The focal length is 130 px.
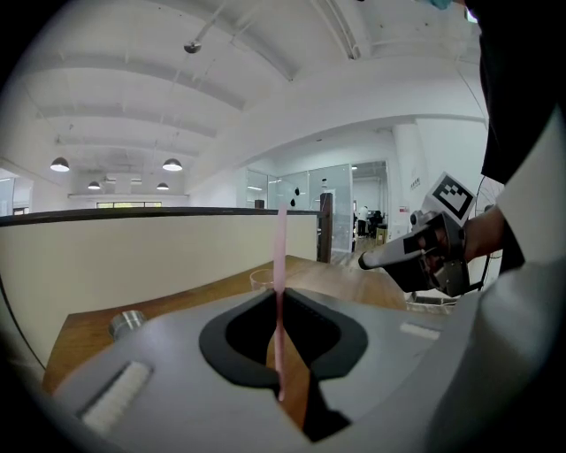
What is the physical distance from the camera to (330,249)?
1837 mm

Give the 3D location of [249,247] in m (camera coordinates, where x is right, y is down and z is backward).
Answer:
(-0.145, 0.106, -0.606)

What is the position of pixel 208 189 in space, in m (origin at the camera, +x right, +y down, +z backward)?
(-2.558, -1.221, -4.288)

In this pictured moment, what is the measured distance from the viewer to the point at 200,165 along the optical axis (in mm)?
4313

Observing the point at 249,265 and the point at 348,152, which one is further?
the point at 348,152

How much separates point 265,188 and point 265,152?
2121 millimetres

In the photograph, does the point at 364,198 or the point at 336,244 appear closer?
the point at 336,244

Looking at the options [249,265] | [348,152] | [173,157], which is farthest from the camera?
[173,157]

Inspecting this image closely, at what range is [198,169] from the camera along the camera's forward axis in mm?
4440

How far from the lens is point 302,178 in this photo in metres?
4.14

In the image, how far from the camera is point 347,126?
4.845ft

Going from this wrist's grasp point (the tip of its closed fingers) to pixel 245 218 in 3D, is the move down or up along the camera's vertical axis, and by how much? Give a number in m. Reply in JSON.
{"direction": "up", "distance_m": 0.082}

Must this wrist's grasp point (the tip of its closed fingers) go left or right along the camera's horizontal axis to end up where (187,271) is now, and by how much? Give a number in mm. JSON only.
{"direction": "left", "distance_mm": 330}

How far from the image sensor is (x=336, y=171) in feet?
11.36

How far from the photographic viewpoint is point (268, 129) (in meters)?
2.27

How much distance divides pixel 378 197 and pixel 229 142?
196.86 inches

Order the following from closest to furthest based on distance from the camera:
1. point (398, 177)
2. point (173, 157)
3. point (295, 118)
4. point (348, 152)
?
point (295, 118) < point (398, 177) < point (348, 152) < point (173, 157)

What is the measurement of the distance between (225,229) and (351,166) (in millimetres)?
3778

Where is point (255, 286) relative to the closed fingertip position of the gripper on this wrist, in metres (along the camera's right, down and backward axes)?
(-0.071, 0.096, -0.193)

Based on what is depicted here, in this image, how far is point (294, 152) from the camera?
13.525 ft

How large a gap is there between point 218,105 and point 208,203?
3.07 m

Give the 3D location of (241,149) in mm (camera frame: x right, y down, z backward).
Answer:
(-902, -1719, -2785)

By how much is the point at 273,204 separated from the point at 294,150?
6.520ft

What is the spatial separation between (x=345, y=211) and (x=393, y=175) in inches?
59.61

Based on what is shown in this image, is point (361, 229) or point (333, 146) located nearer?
point (333, 146)

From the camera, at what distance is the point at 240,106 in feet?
8.59

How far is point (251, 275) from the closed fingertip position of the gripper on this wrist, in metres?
0.27
